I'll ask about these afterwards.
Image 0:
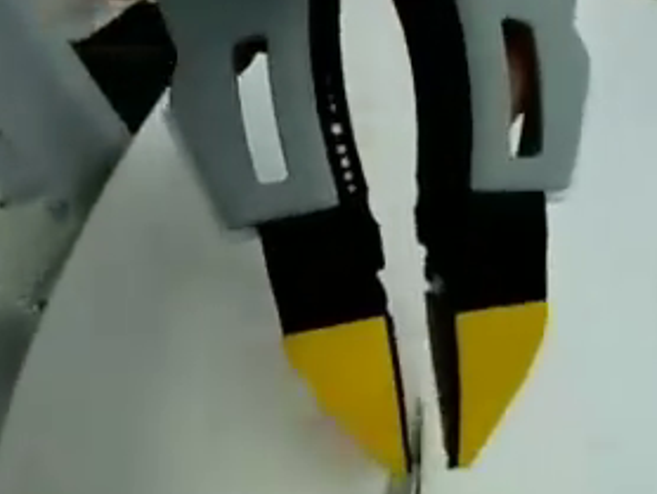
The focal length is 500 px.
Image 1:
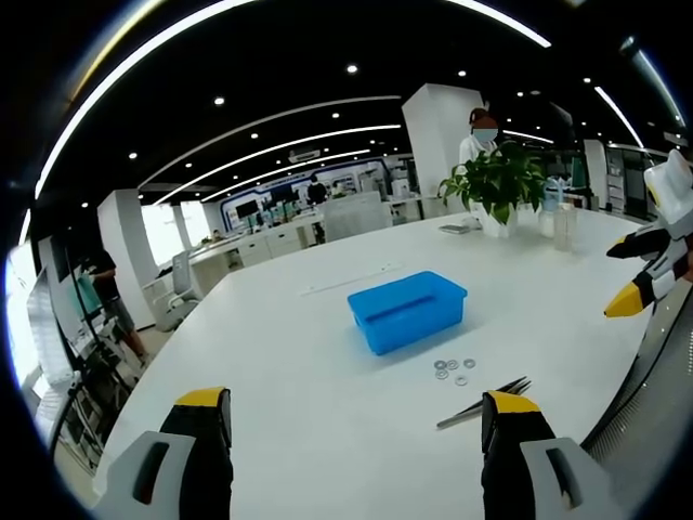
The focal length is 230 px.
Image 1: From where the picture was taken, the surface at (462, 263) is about 55.5 centimeters away.
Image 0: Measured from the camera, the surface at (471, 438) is 10.9 centimeters away.
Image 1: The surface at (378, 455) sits 17.7 centimeters from the camera.
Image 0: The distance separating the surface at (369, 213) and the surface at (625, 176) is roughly 19.8 centimeters.
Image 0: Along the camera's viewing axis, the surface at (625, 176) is 23.0 centimeters out.
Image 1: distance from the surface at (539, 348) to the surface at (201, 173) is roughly 582.5 centimeters
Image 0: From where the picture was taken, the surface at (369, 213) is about 10.0 centimeters away.
